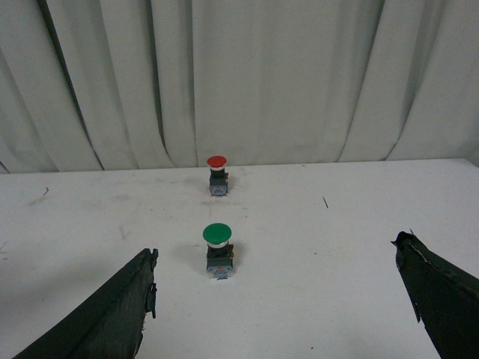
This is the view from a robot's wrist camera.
* **gripper lateral delta to the green button at (218,250) (centimeters; positive means right):** -3.8
* **Up/down to aim the fingers at the green button at (218,250) (camera frame):** down
* **forward end effector travel left to the green button at (218,250) (centimeters):** 22.1
